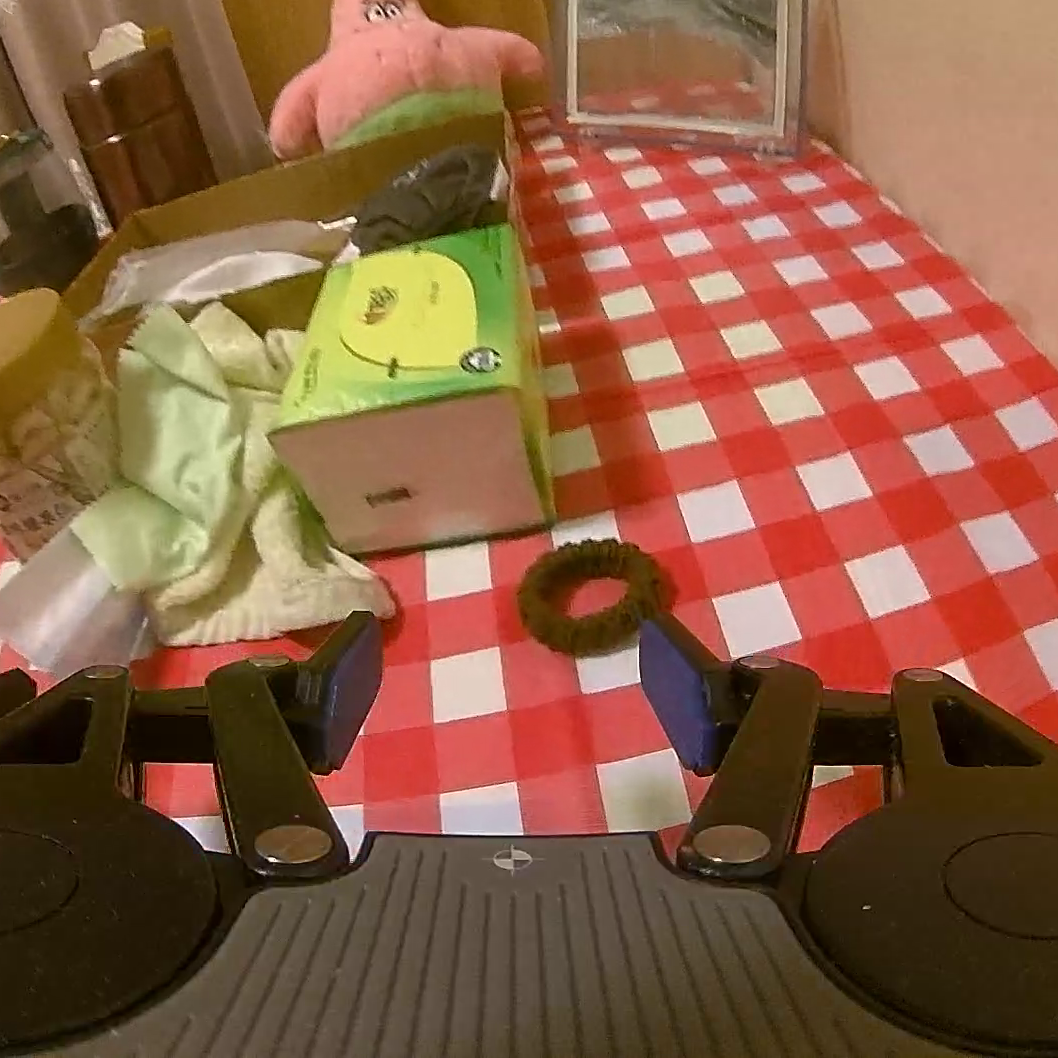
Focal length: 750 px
Query: In a left-right mirrored copy of the photo, which side of the Patrick plush is the dark brown scrunchie on, right or left?
Options: left | right
Result: left
Query: Which fits the blank to make this true, closer to or farther from: 'the Patrick plush is ___ the camera than the dark brown scrunchie'?
Options: closer to | farther from
Result: farther from
Query: To push the Patrick plush toward the dark brown scrunchie, which side of the Patrick plush does my hand go on, right or left, from the camera's view?
Options: right | left
Result: left
Query: If someone viewed this photo upside down, would the Patrick plush look lower than the dark brown scrunchie to them?
Options: yes | no
Result: yes
Query: Of the statements the dark brown scrunchie is nearer or the Patrick plush is nearer, regarding closeness to the lens, which one holds?
Options: the Patrick plush is nearer | the dark brown scrunchie is nearer
Result: the dark brown scrunchie is nearer
